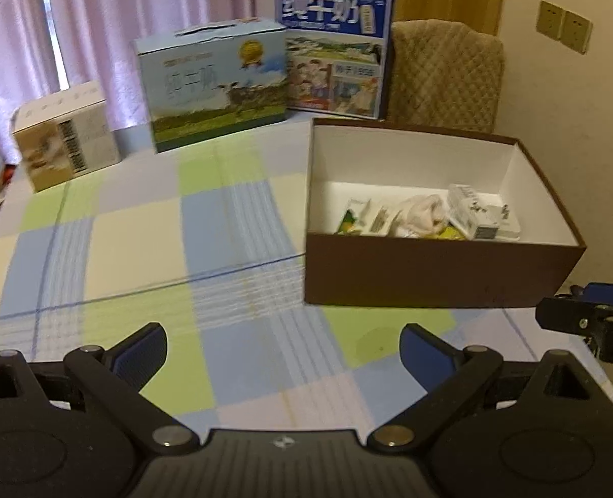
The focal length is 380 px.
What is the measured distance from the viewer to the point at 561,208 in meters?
0.421

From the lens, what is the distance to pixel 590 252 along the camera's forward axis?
2.606 feet

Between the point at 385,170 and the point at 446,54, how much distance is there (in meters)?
0.489

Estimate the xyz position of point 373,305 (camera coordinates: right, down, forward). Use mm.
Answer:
(81, 68, 447)

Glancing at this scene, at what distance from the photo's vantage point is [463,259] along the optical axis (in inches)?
14.98

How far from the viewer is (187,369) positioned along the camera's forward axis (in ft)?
1.252

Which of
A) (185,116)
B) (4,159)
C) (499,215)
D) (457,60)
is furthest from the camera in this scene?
(4,159)

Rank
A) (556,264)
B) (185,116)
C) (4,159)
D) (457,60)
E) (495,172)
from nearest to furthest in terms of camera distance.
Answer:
1. (556,264)
2. (495,172)
3. (185,116)
4. (457,60)
5. (4,159)

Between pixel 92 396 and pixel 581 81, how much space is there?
1.050m

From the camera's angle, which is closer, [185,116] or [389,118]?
[185,116]

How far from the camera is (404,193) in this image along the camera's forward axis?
23.70 inches

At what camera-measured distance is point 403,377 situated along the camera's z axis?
386 mm

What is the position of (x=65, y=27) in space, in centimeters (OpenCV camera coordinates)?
(-94.2, -87.2, 107.7)

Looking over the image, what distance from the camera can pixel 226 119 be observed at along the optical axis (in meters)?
0.685

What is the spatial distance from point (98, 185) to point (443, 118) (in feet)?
2.808

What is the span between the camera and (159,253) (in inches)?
19.52

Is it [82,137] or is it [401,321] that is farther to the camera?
[82,137]

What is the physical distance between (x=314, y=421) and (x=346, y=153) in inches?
15.45

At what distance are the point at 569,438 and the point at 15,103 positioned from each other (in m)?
1.811

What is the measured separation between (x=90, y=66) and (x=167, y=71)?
1043 mm

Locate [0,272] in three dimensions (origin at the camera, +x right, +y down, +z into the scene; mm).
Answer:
(-467, 41, 441)

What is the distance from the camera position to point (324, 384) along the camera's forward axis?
37.9cm
